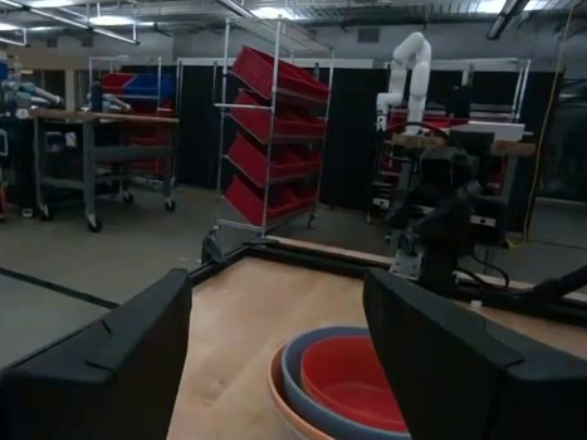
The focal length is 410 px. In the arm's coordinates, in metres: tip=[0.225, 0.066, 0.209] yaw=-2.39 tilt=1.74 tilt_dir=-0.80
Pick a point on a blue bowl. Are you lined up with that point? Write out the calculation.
Blue bowl: pixel (328, 421)
Where the gripper would land if it went straight down: below the image
Gap right in the image ~ 0.057 m
Gap up in the image ~ 0.134 m
Image right, in the arm's axes = (cos(yaw), sin(yaw)) = (cos(-2.39), sin(-2.39)) = (-0.731, -0.683)
Image up, in the arm's axes = (-sin(yaw), cos(yaw)) = (0.683, -0.731)
Move = gap right * image right + gap up * image up = 0.057 * (-0.731, -0.683) + 0.134 * (0.683, -0.731) = (0.050, -0.137) m
Target = tip + move = (0.225, 0.066) + (0.050, -0.137) = (0.275, -0.071) m
Distance to move = sqrt(0.050**2 + (-0.137)**2) = 0.146 m
Lined up (within 0.02 m)? 0.146 >= 0.02, so no
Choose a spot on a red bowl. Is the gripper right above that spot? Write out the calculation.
Red bowl: pixel (346, 384)
Where the gripper would land if it went straight down: below the image
Gap right in the image ~ 0.096 m
Gap up in the image ~ 0.232 m
Image right, in the arm's axes = (cos(yaw), sin(yaw)) = (cos(-2.39), sin(-2.39)) = (-0.731, -0.683)
Image up, in the arm's axes = (-sin(yaw), cos(yaw)) = (0.683, -0.731)
Move = gap right * image right + gap up * image up = 0.096 * (-0.731, -0.683) + 0.232 * (0.683, -0.731) = (0.088, -0.235) m
Target = tip + move = (0.225, 0.066) + (0.088, -0.235) = (0.313, -0.169) m
Distance to move = sqrt(0.088**2 + (-0.235)**2) = 0.251 m
Lined up (within 0.02 m)? 0.251 >= 0.02, so no
